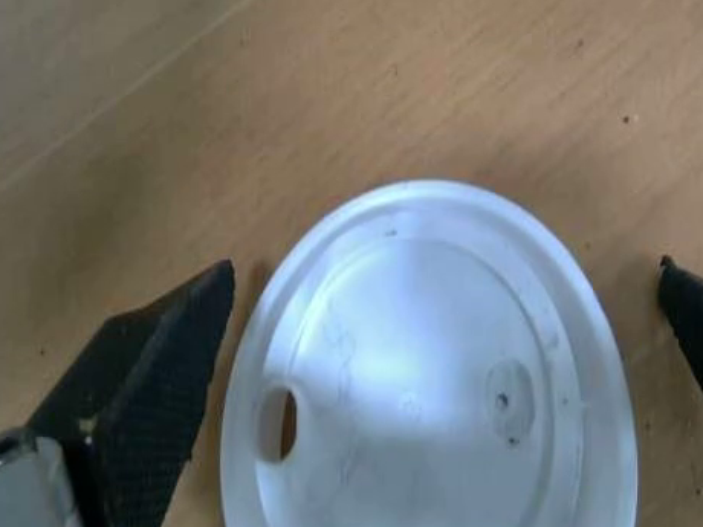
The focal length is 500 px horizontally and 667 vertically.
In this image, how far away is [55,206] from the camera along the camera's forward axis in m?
0.171

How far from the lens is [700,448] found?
112 millimetres

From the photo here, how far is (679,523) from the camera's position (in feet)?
0.356

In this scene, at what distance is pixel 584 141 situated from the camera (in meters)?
0.132

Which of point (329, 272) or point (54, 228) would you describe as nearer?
point (329, 272)

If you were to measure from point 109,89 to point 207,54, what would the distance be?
1.40 inches

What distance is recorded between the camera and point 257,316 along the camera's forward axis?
0.135 m

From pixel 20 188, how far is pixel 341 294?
4.68 inches

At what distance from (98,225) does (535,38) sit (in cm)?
14.2

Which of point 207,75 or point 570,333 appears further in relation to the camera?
point 207,75

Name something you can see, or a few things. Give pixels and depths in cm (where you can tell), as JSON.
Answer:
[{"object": "floor", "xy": [550, 38], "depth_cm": 14.2}, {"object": "white round disc", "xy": [428, 404]}]

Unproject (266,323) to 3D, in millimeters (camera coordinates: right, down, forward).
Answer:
(-22, 12, 135)

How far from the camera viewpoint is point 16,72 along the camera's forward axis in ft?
0.615

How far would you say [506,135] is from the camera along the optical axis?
139 mm

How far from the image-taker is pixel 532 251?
4.82 inches

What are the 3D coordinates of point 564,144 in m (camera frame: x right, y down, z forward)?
(0.059, -0.025, 0.134)
